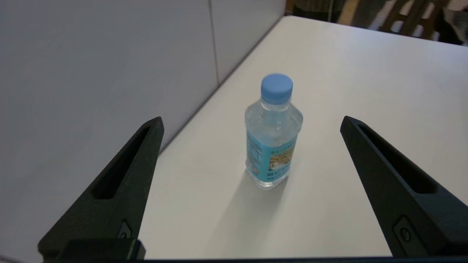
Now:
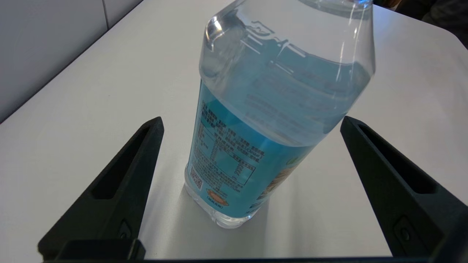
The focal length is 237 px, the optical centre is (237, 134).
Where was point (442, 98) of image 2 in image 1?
out of view
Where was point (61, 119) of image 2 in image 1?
[197, 135]
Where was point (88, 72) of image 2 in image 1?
[208, 112]
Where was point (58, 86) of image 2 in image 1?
[196, 119]
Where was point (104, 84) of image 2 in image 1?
[215, 118]
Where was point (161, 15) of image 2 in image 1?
[247, 75]
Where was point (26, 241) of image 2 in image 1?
[186, 181]
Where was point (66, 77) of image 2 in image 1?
[199, 115]
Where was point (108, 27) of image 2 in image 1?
[219, 84]
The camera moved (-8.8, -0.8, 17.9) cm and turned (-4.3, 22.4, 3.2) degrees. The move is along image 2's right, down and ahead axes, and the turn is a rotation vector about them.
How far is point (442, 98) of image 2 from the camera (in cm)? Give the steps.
Same point in image 1: out of view, so can't triangulate
Depth ≈ 35.3 cm
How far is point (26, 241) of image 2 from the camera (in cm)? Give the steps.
Same point in image 1: (186, 181)
Lens distortion: small
Corrected for the turn = (186, 181) rotated by (4.3, -22.4, -3.2) degrees = (78, 175)
Parallax in y = 175 − 241 = -66 px
Pixels from centre = 175 − 134 = 41 px
Depth = (focal length × move down − pixels from centre × move ahead) / parallax = (237 × (-0.8) − 41 × 17.9) / (-66) = (-189.6 − 733.9) / (-66) = -923.5 / (-66) = 14.0 cm
